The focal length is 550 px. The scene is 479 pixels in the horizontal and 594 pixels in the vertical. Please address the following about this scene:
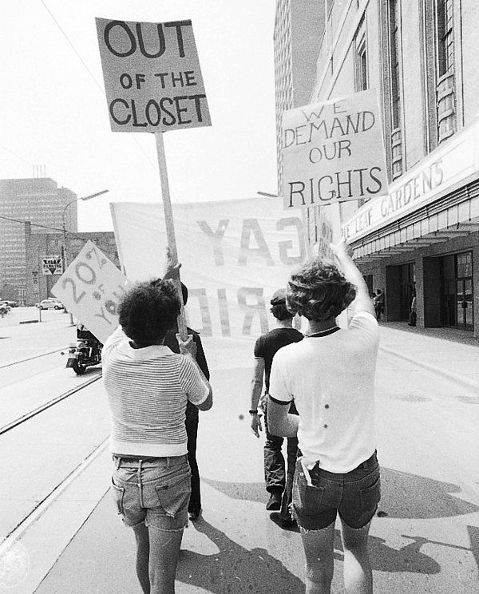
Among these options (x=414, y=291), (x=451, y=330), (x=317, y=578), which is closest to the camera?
(x=317, y=578)

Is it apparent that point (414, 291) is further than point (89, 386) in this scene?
Yes

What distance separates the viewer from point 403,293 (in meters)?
27.5

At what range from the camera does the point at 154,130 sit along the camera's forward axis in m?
3.67

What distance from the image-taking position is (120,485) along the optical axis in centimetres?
239

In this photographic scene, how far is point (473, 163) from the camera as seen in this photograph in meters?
12.6

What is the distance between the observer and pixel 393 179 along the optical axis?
23234 mm

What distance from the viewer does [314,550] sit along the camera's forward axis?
7.34ft

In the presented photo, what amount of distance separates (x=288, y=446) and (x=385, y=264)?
25394 millimetres

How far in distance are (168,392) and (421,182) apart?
51.6 ft

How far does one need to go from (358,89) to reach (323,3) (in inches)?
1848

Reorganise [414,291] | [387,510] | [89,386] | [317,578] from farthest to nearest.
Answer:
[414,291]
[89,386]
[387,510]
[317,578]

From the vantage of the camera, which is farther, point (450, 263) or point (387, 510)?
point (450, 263)

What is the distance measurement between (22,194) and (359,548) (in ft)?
173

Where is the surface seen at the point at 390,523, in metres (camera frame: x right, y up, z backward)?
(1.03, -1.55, -3.75)

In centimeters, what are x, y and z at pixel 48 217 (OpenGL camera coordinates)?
(-1777, 738, -5097)

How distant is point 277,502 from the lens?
3982 millimetres

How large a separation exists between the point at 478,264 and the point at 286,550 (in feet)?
50.3

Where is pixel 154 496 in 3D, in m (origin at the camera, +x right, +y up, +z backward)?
(-0.36, -0.84, -2.32)

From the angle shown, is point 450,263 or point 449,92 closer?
point 449,92

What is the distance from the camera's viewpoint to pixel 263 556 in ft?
10.9

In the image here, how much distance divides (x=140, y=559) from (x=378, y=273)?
28.3 m

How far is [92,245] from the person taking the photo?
5074mm
